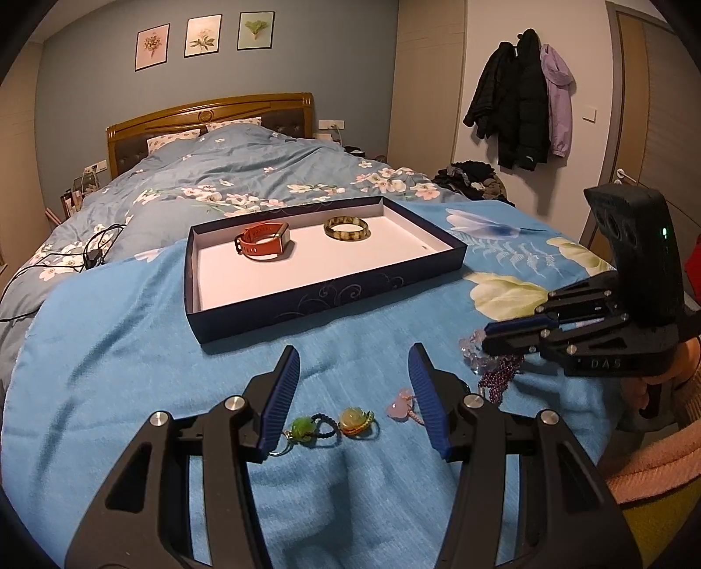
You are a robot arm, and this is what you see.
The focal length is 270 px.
Guess how far the pink charm located at (398, 405) is from the lens.
=> ~6.4 in.
Guess how far the dark blue tray located at (328, 297) is from the lens.
=> ~9.1 in.
Guess how far the surface at (268, 278) is from the lens.
=> ~10.7 in.
Guess how far the surface at (532, 335) is from the lens.
=> ~6.1 in.
Guess how far the surface at (522, 342) is from the lens.
=> ~6.2 in.
Guess how far the surface at (559, 307) is from the lens.
=> ~6.6 in.
How far from the camera would you say the surface at (262, 489) is?
=> ~4.3 in.
Which is farther out, the surface at (525, 150) or the surface at (421, 400)?
=> The surface at (525, 150).
